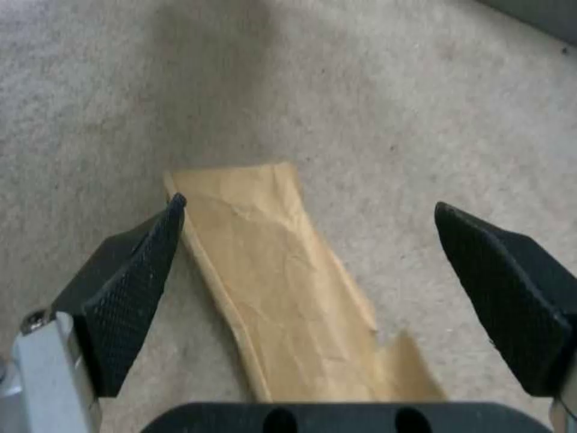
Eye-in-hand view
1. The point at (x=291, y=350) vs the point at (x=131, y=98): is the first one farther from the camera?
no
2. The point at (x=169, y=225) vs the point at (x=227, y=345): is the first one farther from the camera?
no
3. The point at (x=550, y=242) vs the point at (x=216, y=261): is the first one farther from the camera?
yes
